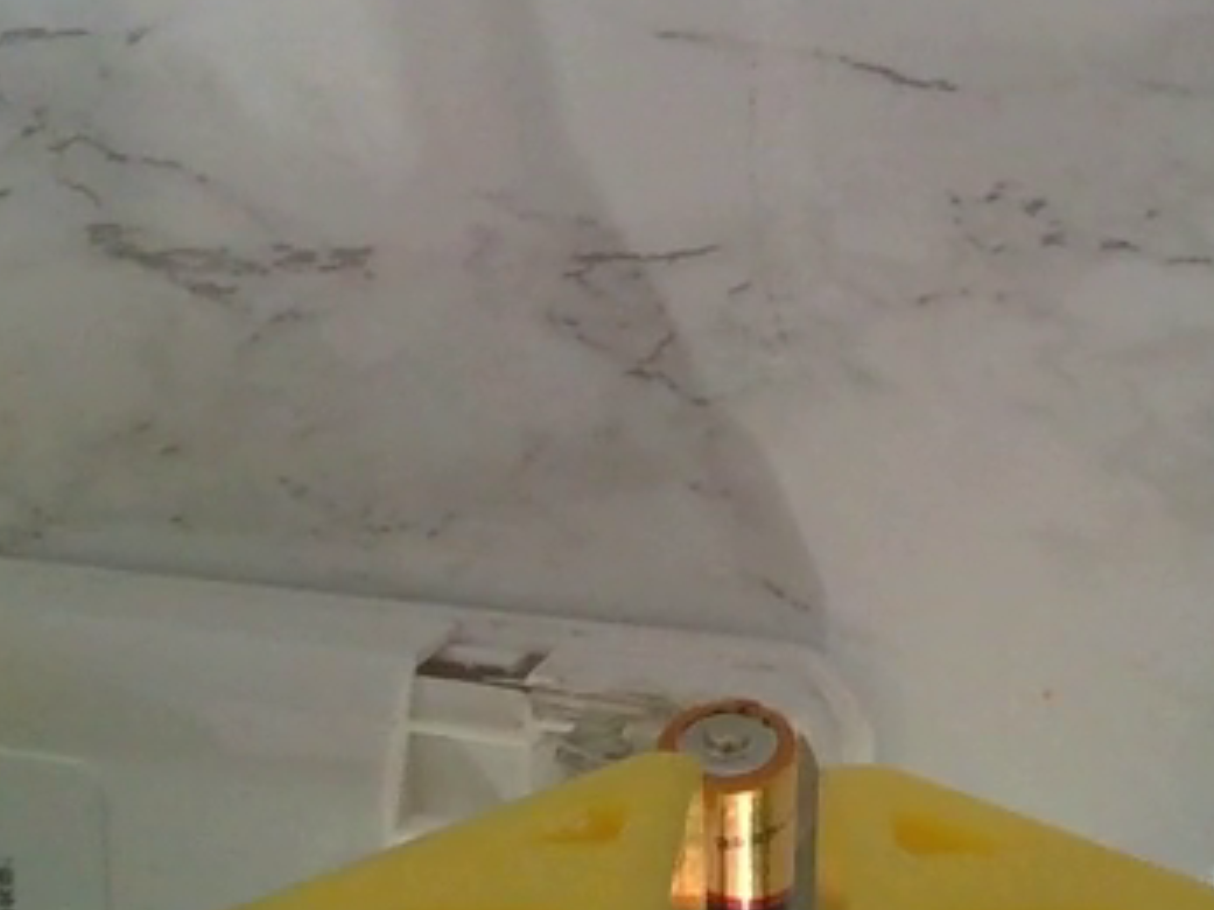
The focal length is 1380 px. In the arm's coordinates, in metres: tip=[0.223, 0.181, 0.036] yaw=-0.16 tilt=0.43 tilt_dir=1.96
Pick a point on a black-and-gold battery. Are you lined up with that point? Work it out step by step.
Black-and-gold battery: at (736, 866)
Going straight down, the gripper lands at: (763, 830)
Offset right in the picture ≈ -0.002 m
Offset up in the picture ≈ -0.002 m
Picture right, in the arm's axes = (cos(yaw), sin(yaw)) = (cos(-0.16), sin(-0.16)) = (0.987, -0.159)
Picture up, in the arm's axes = (-sin(yaw), cos(yaw)) = (0.159, 0.987)
Move = offset right × picture right + offset up × picture up = -0.002 × (0.987, -0.159) + (-0.002) × (0.159, 0.987) = (-0.002, -0.002) m
Target = tip + move = (0.223, 0.181) + (-0.002, -0.002) = (0.221, 0.179) m
Distance to move = √((-0.002)² + (-0.002)²) = 0.003 m
Lined up (within 0.02 m)? 0.003 < 0.02, so yes
